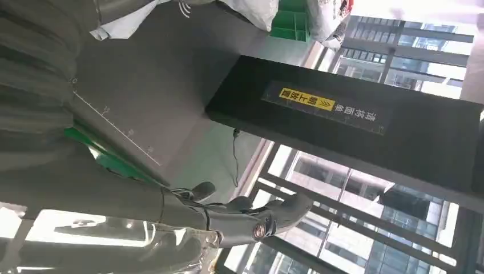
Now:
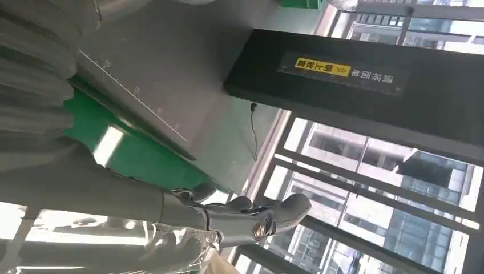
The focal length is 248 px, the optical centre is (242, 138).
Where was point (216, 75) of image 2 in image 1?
[198, 98]
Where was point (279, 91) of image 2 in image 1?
[262, 120]
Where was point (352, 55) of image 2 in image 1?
[337, 90]
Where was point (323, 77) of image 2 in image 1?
[307, 110]
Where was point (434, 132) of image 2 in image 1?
[416, 174]
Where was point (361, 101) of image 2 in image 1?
[344, 137]
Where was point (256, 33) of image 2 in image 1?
[242, 60]
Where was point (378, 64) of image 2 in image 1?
[363, 102]
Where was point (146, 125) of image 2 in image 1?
[115, 148]
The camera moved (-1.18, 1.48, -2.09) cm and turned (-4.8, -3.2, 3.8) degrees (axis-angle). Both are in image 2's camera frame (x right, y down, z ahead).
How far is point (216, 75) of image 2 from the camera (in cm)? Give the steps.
In image 1: (198, 98)
Lens distortion: small
Corrected for the turn = (198, 98) rotated by (4.8, 3.2, -3.8) degrees = (208, 79)
Parallax in x = 208 - 216 = -8 px, too small to triangulate
Depth by eye ~ 47.8 cm
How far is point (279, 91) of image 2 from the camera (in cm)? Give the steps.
In image 1: (262, 120)
Lens distortion: small
Corrected for the turn = (262, 120) rotated by (4.8, 3.2, -3.8) degrees = (274, 97)
Parallax in y = 97 - 91 = 6 px, too small to triangulate
Depth by eye ~ 45.6 cm
